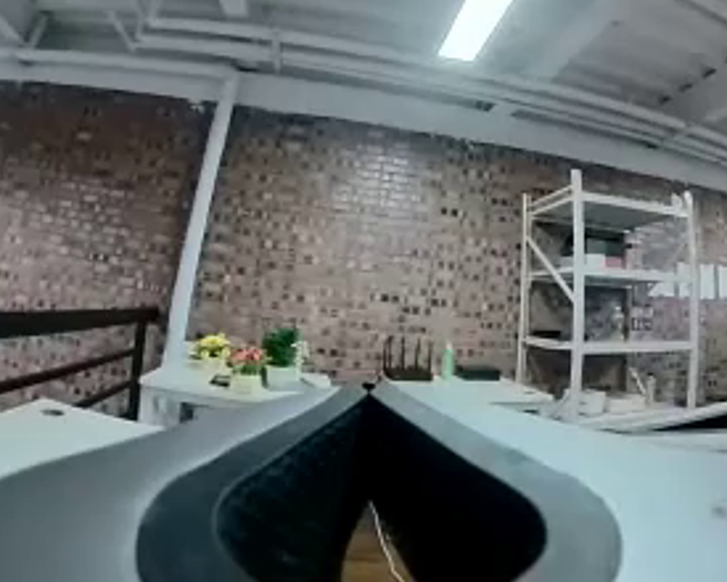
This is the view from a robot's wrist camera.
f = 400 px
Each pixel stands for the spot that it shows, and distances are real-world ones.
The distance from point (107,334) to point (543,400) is 2.54 m.
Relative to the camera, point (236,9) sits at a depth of 1.82 m.
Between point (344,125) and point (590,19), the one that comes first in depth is point (590,19).
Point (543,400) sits 2.00 m from the camera.
